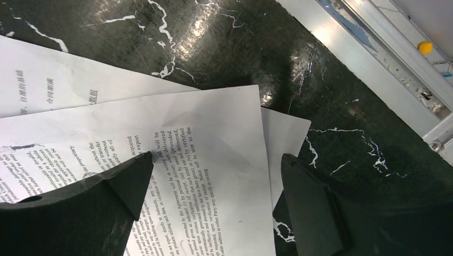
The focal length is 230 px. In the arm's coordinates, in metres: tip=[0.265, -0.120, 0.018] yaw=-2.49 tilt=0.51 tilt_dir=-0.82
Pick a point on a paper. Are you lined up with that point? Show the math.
Paper: pixel (60, 80)
Spot straight below the gripper: (215, 153)
Error right in the picture ≈ -0.093 m
Error up in the picture ≈ 0.048 m
Picture right, in the arm's axes = (cos(yaw), sin(yaw)) = (cos(-2.49), sin(-2.49)) = (-0.795, -0.606)
Picture up, in the arm's axes = (-sin(yaw), cos(yaw)) = (0.606, -0.795)
Move = error right × picture right + error up × picture up = -0.093 × (-0.795, -0.606) + 0.048 × (0.606, -0.795) = (0.103, 0.018) m
New position = tip + move = (0.265, -0.120) + (0.103, 0.018) = (0.368, -0.102) m
Distance to move = √(0.103² + 0.018²) = 0.105 m
Lined up (within 0.02 m)? 0.105 ≥ 0.02, so no
